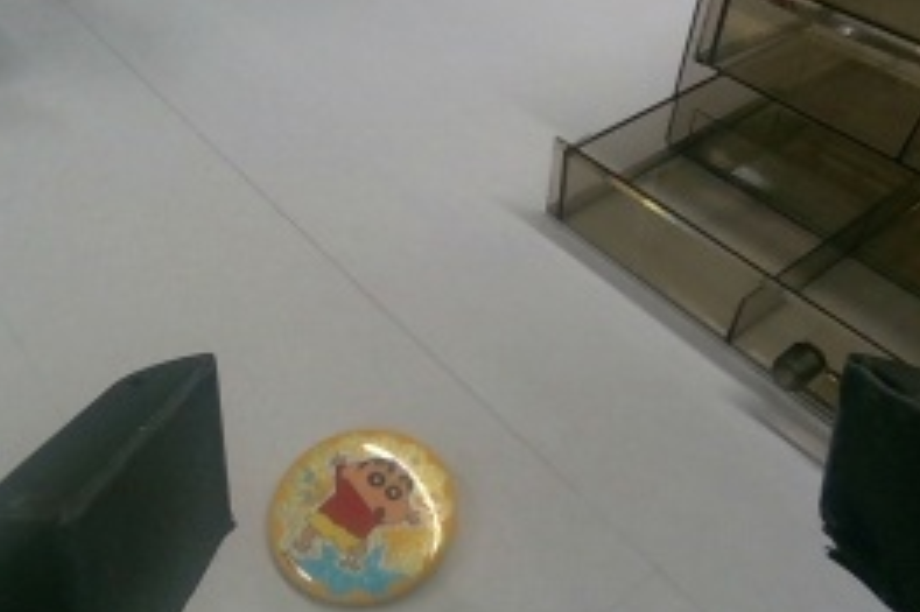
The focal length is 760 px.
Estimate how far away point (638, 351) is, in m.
0.222
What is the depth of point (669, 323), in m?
0.229
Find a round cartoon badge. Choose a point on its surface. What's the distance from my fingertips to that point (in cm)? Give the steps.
Where the fingertips would meet: at (517, 396), depth ≈ 11.2 cm
Round cartoon badge: at (362, 501), depth ≈ 17.6 cm
Ahead = object depth − fingertip depth = 17.6 − 11.2 = 6.4 cm
Right of the fingertips ≈ -3.1 cm
Down from the fingertips ≈ 2.8 cm
Straight-line distance = √(ahead² + right² + down²) = √(6.4² + (-3.1)² + 2.8²) = 7.6 cm
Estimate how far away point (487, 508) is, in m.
0.186
